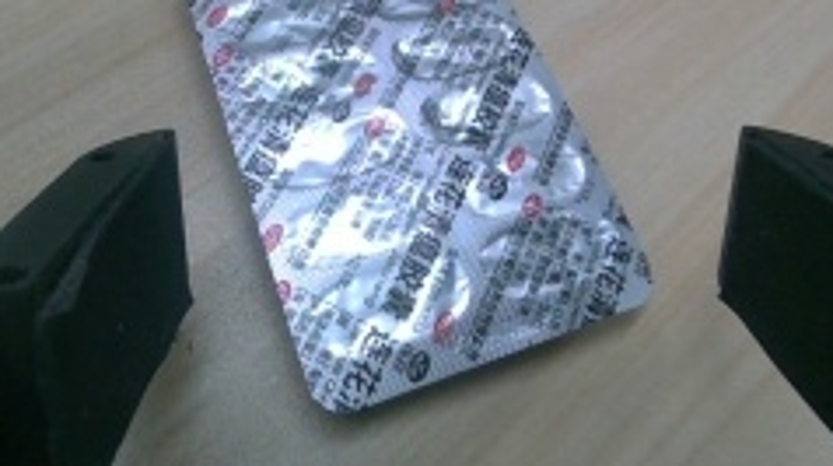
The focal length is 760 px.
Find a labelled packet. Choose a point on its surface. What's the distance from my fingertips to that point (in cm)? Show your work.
Where the fingertips would meet: at (446, 177), depth ≈ 11.4 cm
Labelled packet: at (449, 240), depth ≈ 11.4 cm
Forward = object depth - fingertip depth = 11.4 - 11.4 = 0.0 cm
Right of the fingertips ≈ 0.1 cm
Down from the fingertips ≈ 1.0 cm
Distance = √(forward² + right² + down²) = √(0.0² + 0.1² + 1.0²) = 1.0 cm
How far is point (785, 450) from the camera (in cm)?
11.7
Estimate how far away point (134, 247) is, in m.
0.081
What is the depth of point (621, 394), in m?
0.117
